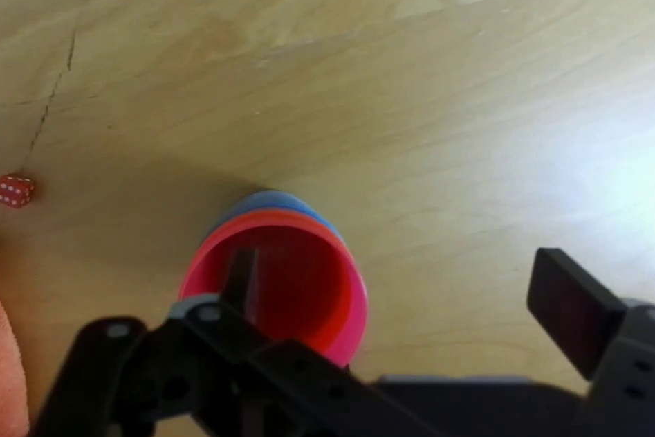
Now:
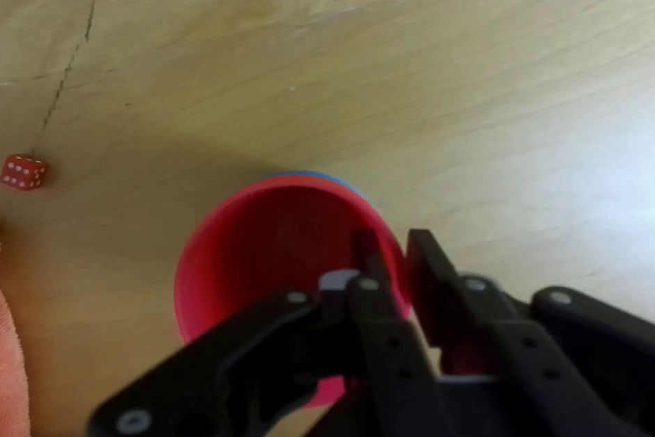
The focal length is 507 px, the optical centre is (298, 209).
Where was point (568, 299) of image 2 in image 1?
on the gripper
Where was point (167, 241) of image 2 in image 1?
[148, 248]
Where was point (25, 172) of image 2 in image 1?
[17, 191]
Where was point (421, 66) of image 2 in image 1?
[371, 92]
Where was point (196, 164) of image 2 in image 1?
[172, 180]
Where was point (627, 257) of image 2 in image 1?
hidden
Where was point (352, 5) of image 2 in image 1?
[310, 39]
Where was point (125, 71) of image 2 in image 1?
[106, 97]
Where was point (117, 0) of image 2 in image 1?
[96, 33]
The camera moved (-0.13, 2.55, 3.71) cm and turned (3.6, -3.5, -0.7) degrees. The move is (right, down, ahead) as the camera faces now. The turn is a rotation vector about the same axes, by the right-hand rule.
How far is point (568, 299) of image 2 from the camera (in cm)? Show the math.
Same point in image 1: it moves with the camera, so can't triangulate
Estimated depth ≈ 11.8 cm
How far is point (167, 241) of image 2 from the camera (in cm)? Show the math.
Same point in image 1: (148, 248)
Lens distortion: small
With the camera's turn undone = (148, 248) rotated by (-3.6, 3.5, 0.7) degrees = (180, 278)
Disparity in y = 278 - 241 = 37 px
Pixels from centre = 278 - 209 = 69 px
Depth = (focal length * move down - pixels from centre * move ahead) / disparity = (507 * 2.55 - 69 * 3.71) / 37 = (1292.85 - 255.99) / 37 = 1036.86 / 37 = 28.0 cm
